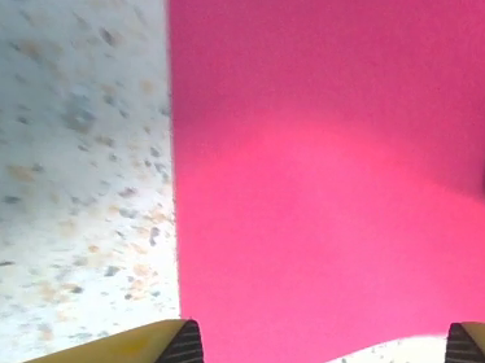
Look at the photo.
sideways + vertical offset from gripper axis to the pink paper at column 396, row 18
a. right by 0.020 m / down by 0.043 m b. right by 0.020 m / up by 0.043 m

b

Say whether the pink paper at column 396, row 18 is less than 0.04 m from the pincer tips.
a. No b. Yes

a

